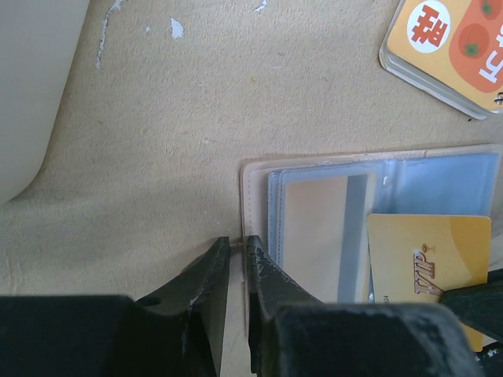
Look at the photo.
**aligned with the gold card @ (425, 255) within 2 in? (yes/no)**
no

